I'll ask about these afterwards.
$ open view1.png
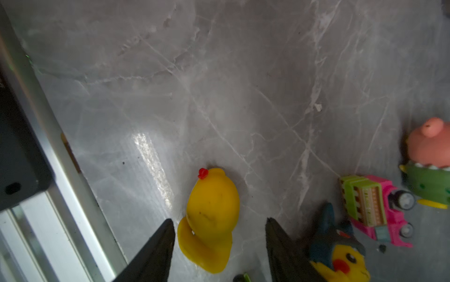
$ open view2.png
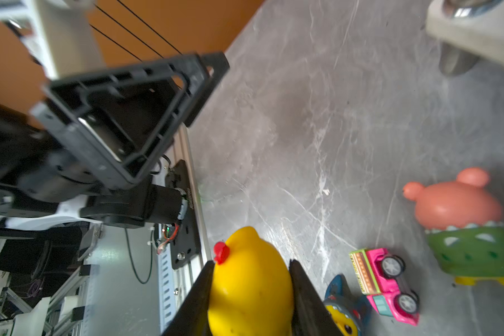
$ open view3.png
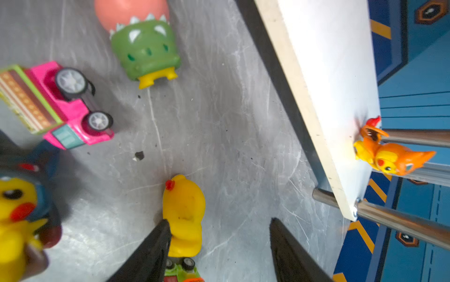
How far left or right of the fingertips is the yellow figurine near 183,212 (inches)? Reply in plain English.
Best guess: 1.1 in to the left.
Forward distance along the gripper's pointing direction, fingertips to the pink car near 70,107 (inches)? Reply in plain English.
0.9 in.
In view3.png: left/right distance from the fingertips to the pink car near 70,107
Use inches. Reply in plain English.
3.1 in to the left to line up with the pink car near 70,107.
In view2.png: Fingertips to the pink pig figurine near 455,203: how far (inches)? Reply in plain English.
My estimate: 5.5 in.
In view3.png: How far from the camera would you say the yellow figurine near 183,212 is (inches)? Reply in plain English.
It's about 4.9 in away.
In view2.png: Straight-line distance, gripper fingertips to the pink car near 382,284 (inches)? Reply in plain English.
About 4.7 in straight-line.
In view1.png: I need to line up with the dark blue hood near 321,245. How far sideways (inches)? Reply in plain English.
Estimate: 3.0 in to the right.
